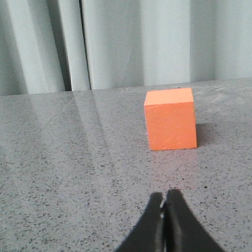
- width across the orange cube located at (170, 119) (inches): 2.3
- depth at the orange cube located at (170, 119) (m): 0.344
